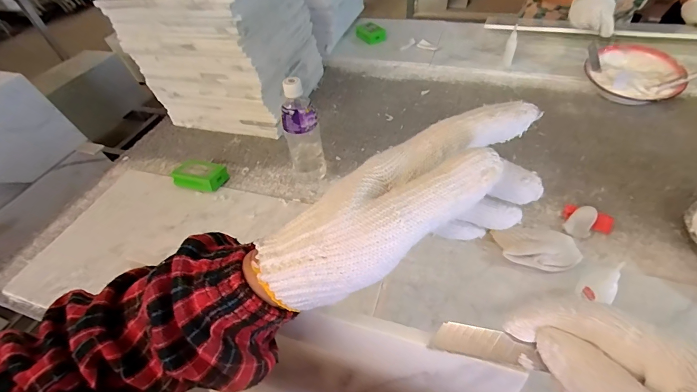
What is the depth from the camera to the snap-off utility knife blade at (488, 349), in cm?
20.4
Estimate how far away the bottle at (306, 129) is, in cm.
63.4
